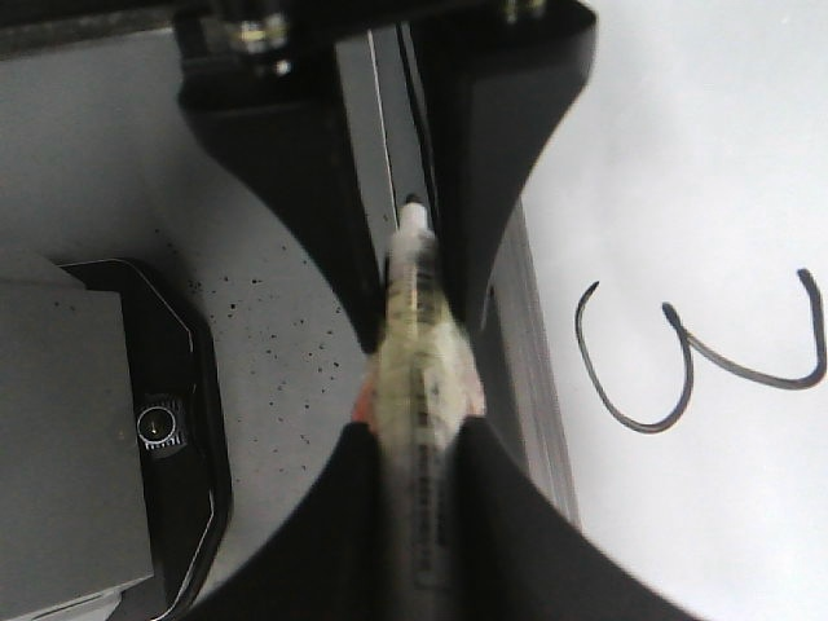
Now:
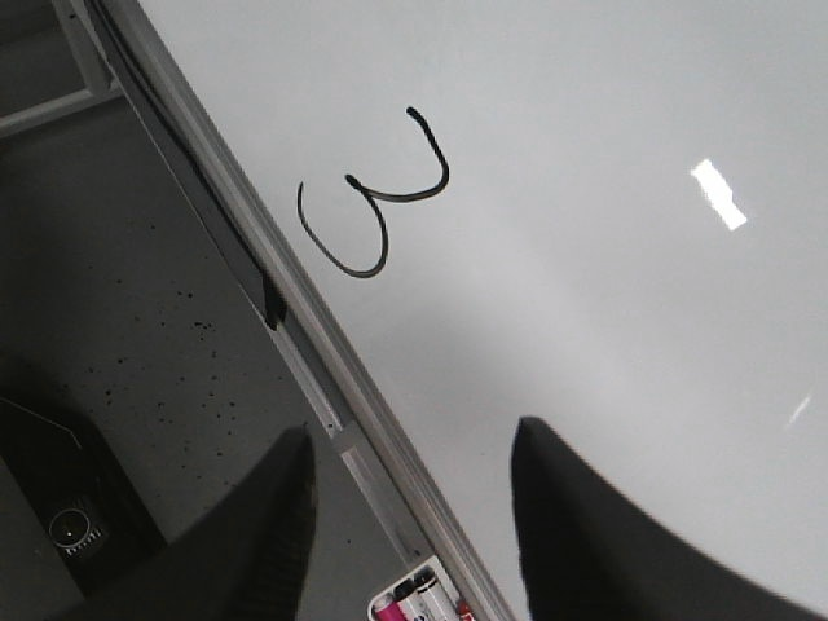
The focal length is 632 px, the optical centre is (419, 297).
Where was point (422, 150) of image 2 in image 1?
[794, 327]
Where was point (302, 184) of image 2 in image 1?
[596, 284]
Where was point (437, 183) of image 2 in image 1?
[802, 376]
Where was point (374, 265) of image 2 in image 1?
[652, 422]
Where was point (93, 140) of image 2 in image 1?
hidden
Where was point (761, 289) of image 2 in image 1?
out of view
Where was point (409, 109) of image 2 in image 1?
[801, 271]
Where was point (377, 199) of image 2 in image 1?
[695, 351]
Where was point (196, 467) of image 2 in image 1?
[281, 409]
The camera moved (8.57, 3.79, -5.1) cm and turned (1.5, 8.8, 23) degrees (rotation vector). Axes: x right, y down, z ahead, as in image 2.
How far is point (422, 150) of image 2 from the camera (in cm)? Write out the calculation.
Same point in image 1: (794, 327)
Lens distortion: small
Corrected for the turn = (794, 327) rotated by (-1.5, -8.8, -23) degrees = (661, 221)
Disparity in x = 661 - 422 = 239 px
Pixels from centre = 661 - 419 = 242 px
Depth = (focal length · move right - pixels from centre · move ahead) / disparity = (632 · 8.57 - 242 · (-5.1)) / 239 = (5416.24 - (-1234.2)) / 239 = 6650.44 / 239 = 27.8 cm
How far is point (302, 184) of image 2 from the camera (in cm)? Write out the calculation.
Same point in image 1: (596, 284)
Lens distortion: small
Corrected for the turn = (596, 284) rotated by (-1.5, -8.8, -23) degrees = (482, 253)
Disparity in x = 482 - 302 = 180 px
Pixels from centre = 482 - 419 = 63 px
Depth = (focal length · move right - pixels from centre · move ahead) / disparity = (632 · 8.57 - 63 · (-5.1)) / 180 = (5416.24 - (-321.3)) / 180 = 5737.54 / 180 = 31.9 cm
